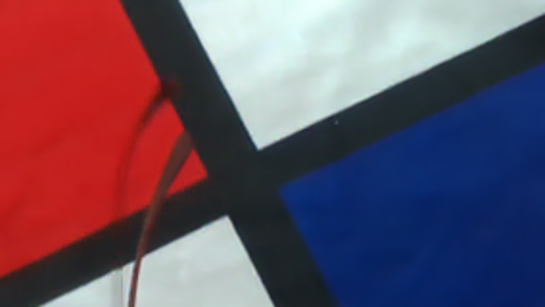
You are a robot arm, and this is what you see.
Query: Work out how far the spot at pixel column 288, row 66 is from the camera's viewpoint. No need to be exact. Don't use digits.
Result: Seventeen inches.
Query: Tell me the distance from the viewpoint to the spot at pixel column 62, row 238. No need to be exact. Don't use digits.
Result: Fifteen inches.
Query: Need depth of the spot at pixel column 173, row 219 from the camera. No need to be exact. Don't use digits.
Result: Sixteen inches.
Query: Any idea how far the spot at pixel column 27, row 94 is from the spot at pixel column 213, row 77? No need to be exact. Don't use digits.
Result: Four inches.
